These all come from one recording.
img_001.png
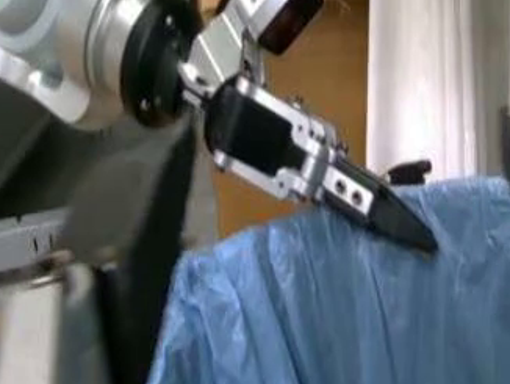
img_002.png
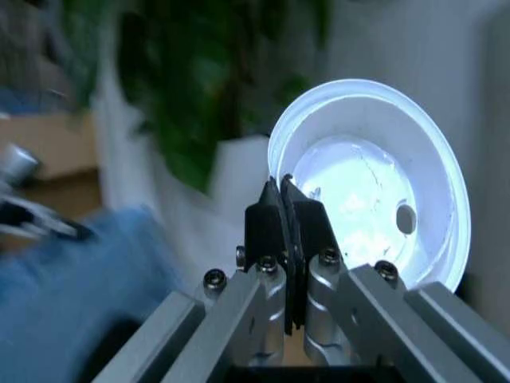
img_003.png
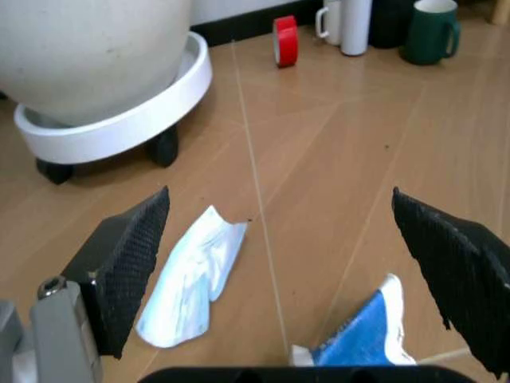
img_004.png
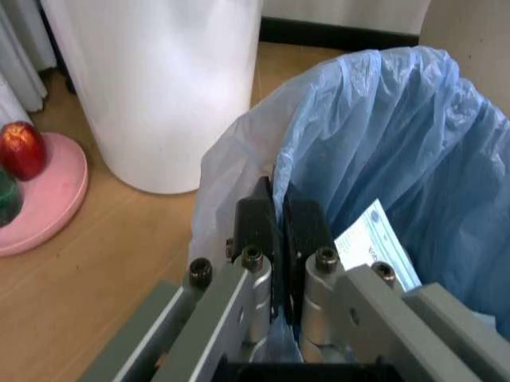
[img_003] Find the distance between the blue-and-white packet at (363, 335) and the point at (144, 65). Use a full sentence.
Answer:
In the real scene, the blue-and-white packet at (363, 335) and the point at (144, 65) are separated by 42.8 centimeters, point to point.
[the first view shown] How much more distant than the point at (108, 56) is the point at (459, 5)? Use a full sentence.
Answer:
The difference in camera distance, the point at (459, 5) minus the point at (108, 56), is 34.7 centimeters.
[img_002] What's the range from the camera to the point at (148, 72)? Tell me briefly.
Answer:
The point at (148, 72) is at a depth of 51.0 centimeters.
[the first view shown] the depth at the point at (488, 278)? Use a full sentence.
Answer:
From where the picture was taken, the point at (488, 278) is about 27.2 centimeters away.
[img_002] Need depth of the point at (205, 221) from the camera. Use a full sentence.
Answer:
The camera is separated from the point at (205, 221) by 62.8 centimeters.
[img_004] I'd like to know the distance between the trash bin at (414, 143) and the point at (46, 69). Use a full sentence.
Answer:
The segment joining the trash bin at (414, 143) and the point at (46, 69) has a length of 85.1 centimeters.
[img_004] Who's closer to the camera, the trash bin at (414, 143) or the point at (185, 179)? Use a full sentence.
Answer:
Of the point at (185, 179) and the trash bin at (414, 143), the one nearer the lens is the trash bin at (414, 143).
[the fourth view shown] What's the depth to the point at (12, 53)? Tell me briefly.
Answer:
The point at (12, 53) sits 50.5 centimeters from the camera.
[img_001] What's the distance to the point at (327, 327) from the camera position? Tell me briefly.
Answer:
The depth of the point at (327, 327) is 27.9 centimeters.
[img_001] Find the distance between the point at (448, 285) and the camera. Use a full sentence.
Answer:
The point at (448, 285) lies at roughly 27.4 centimeters from the camera.
